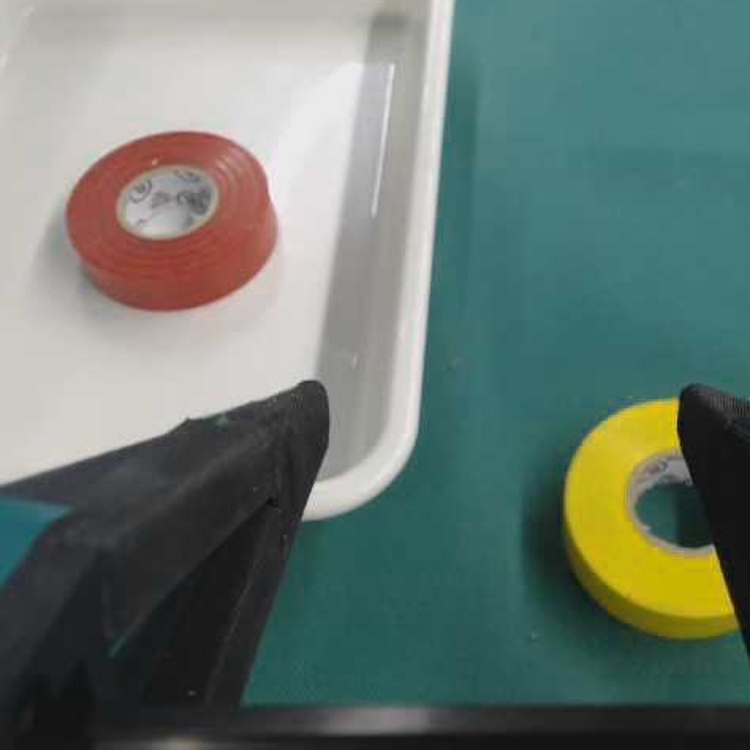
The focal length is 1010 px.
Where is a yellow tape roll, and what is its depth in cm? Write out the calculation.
Location: (662, 587)
Edge pixels: (606, 420), (665, 637)
Apparent size = sqrt((665 - 606)^2 + (637 - 420)^2) = 225 px
Physical size ≈ 7.0 cm
Depth = focal length * physical size / apparent size = 1010 * 7.0 / 225 = 31.4 cm
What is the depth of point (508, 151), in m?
0.421
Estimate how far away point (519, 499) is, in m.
0.332
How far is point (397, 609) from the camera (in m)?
0.311
